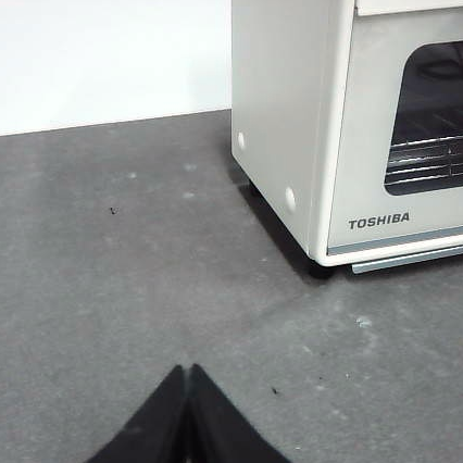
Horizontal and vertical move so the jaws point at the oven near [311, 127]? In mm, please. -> 72 millimetres to the right and 41 millimetres up.
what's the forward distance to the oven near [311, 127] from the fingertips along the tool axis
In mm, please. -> 201 millimetres from the fingertips.
